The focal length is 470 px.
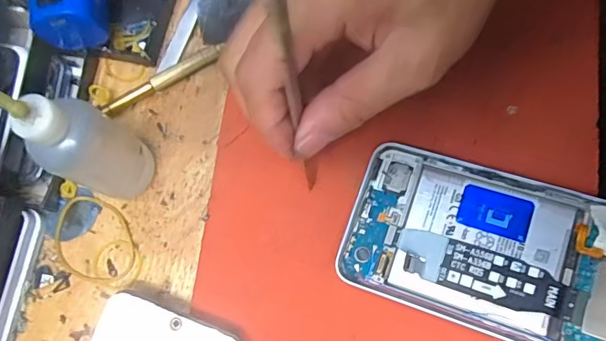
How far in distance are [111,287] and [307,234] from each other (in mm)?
113

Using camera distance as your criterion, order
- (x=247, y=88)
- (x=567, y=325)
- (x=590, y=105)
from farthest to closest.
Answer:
1. (x=590, y=105)
2. (x=567, y=325)
3. (x=247, y=88)

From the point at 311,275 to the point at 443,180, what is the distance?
85 mm

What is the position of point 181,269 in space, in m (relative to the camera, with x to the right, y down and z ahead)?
(-0.068, 0.055, 0.261)

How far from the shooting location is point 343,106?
0.663 feet

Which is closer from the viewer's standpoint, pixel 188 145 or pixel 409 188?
pixel 409 188

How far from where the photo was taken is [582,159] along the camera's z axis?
0.247 m

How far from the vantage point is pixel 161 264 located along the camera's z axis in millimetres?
263

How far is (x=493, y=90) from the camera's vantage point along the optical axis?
0.859ft

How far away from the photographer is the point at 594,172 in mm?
245

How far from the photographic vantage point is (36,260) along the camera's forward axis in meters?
0.267

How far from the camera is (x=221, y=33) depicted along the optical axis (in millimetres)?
278

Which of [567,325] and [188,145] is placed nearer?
[567,325]

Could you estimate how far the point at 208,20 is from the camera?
10.83 inches

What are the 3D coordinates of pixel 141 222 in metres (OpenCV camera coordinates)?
(-0.092, 0.030, 0.269)

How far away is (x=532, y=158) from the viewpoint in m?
0.250

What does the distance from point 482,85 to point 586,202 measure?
8.2 cm

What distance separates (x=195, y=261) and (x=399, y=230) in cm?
11.4

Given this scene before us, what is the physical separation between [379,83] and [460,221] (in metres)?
0.086

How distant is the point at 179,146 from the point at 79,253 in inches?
3.27

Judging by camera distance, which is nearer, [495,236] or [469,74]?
[495,236]

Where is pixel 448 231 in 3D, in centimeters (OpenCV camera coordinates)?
(7.3, 3.1, 23.3)

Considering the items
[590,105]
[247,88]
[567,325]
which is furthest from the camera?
[590,105]
